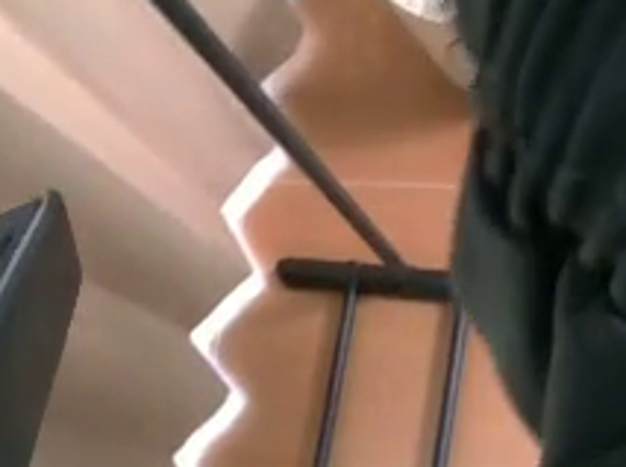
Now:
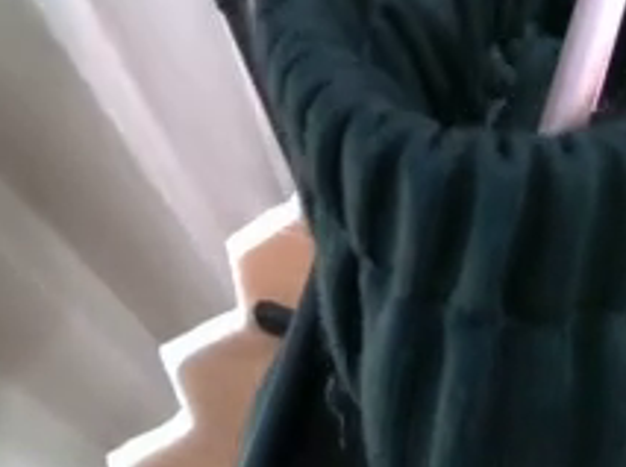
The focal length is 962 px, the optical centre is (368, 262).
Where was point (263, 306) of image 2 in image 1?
[284, 265]
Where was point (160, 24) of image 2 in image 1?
[86, 17]
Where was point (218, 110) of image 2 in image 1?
[174, 84]
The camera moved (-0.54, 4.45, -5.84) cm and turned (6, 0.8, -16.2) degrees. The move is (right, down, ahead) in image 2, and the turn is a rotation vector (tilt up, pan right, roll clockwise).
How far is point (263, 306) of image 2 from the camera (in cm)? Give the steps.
In image 1: (284, 265)
Lens distortion: small
With the camera's turn undone = (284, 265) rotated by (-6, -0.8, 16.2) degrees = (259, 339)
Disparity in y = 339 - 306 = 33 px
Pixels from centre = 339 - 262 = 77 px
Depth = (focal length × move down - pixels from centre × move ahead) / disparity = (962 × 4.45 - 77 × (-5.84)) / 33 = (4280.9 - (-449.68)) / 33 = 4730.58 / 33 = 143.4 cm
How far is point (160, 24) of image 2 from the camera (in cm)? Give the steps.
In image 1: (86, 17)
Lens distortion: small
With the camera's turn undone = (86, 17) rotated by (-6, -0.8, 16.2) degrees = (143, 51)
Disparity in y = 51 - 24 = 27 px
Pixels from centre = 51 - 262 = -211 px
Depth = (focal length × move down - pixels from centre × move ahead) / disparity = (962 × 4.45 - (-211) × (-5.84)) / 27 = (4280.9 - 1232.24) / 27 = 3048.66 / 27 = 112.9 cm
